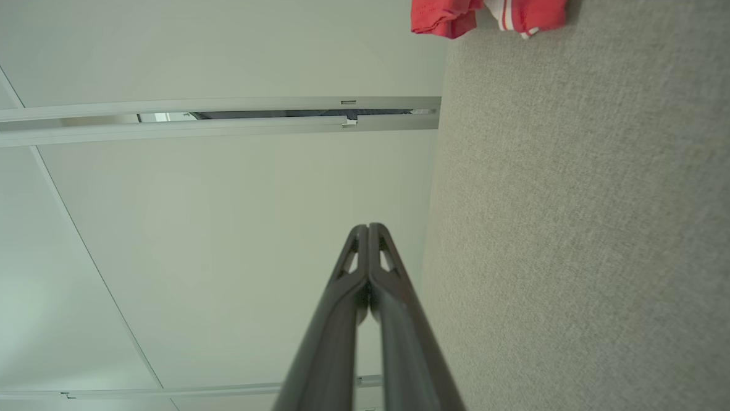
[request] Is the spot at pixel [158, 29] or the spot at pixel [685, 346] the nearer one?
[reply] the spot at pixel [685, 346]
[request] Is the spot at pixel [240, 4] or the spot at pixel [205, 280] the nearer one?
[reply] the spot at pixel [240, 4]
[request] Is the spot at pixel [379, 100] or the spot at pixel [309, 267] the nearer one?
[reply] the spot at pixel [379, 100]
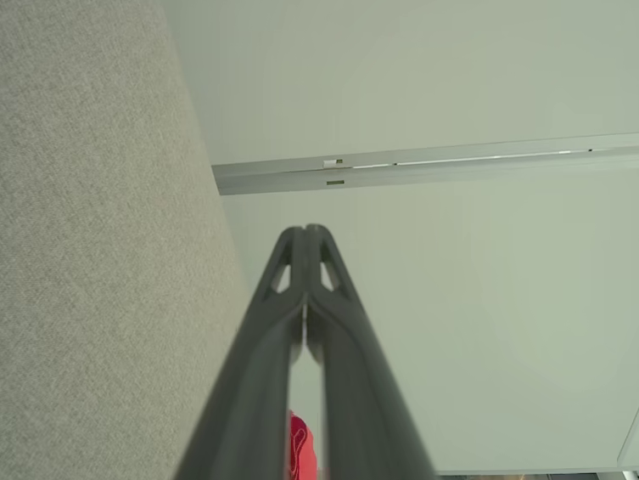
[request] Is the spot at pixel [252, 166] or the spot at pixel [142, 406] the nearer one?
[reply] the spot at pixel [142, 406]
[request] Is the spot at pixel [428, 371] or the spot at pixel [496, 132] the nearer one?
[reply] the spot at pixel [496, 132]
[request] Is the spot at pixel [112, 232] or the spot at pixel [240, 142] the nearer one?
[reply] the spot at pixel [112, 232]
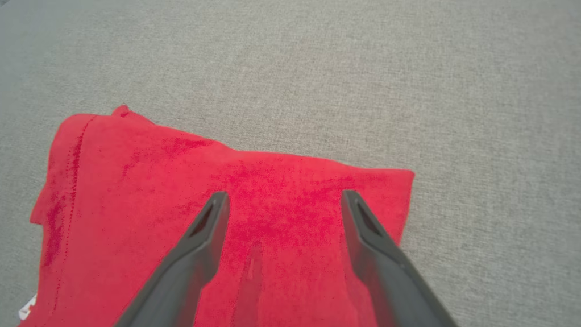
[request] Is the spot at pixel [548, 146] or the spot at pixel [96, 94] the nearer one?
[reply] the spot at pixel [548, 146]
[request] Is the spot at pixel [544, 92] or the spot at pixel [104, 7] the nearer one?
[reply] the spot at pixel [544, 92]
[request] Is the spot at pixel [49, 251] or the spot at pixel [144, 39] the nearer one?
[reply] the spot at pixel [49, 251]
